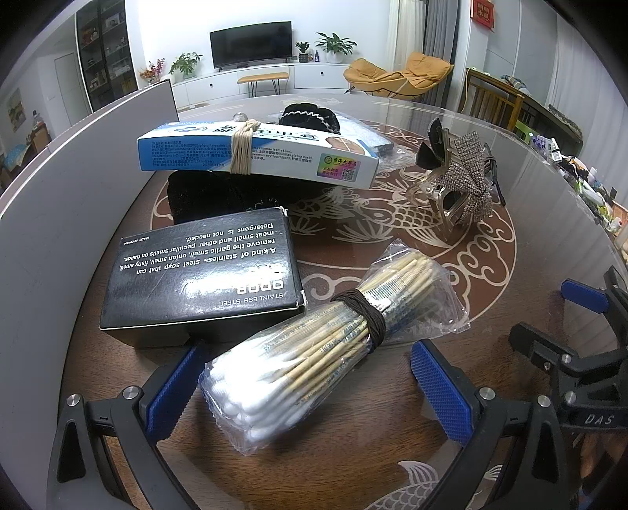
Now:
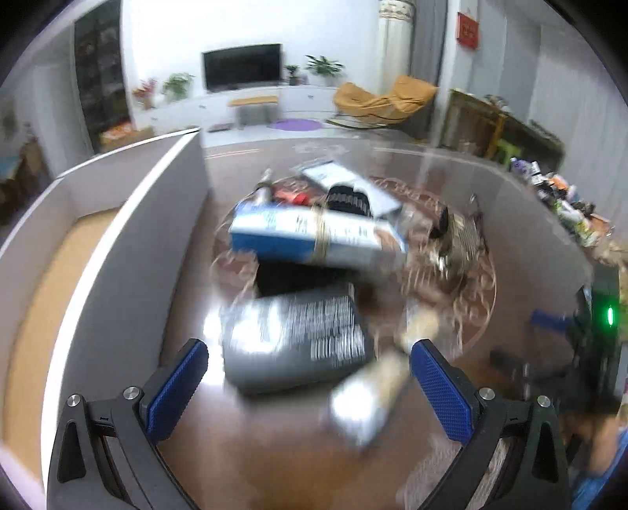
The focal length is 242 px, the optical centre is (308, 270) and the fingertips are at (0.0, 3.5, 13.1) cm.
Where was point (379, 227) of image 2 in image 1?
[339, 137]
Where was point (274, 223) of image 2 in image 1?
[187, 131]
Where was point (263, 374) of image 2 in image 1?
[131, 311]
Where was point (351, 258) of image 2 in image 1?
[286, 167]
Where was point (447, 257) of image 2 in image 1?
[444, 184]
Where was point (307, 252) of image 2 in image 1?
[224, 158]
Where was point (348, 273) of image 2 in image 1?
[296, 204]
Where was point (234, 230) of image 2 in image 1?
[140, 142]
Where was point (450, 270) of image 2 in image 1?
[451, 213]
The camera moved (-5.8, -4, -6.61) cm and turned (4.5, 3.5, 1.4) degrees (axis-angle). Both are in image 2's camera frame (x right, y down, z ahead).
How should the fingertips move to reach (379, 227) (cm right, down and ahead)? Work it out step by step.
In image 1: (339, 137)
Lens distortion: too large to triangulate
Depth ≈ 21.9 cm
Right of the camera ≈ 6.7 cm
Down from the camera ≈ -4.0 cm
From the fingertips = (right, down, depth) - fingertips = (6.7, -4.0, 21.9) - (0.0, 3.5, 13.1) = (6.7, -7.5, 8.8) cm
Between the fingers? no
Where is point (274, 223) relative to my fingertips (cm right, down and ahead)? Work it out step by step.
In image 1: (187, 131)
Lens distortion: too large to triangulate
Depth ≈ 18.9 cm
Right of the camera = (x - centre x) * depth / focal length = (274 - 308) * 18.9 / 242 = -2.7 cm
Down from the camera = (y - centre y) * depth / focal length = (223 - 270) * 18.9 / 242 = -3.7 cm
From the fingertips = (right, down, depth) - fingertips = (-2.7, -3.7, 18.9) - (0.0, 3.5, 13.1) = (-2.7, -7.2, 5.8) cm
Between the fingers? no
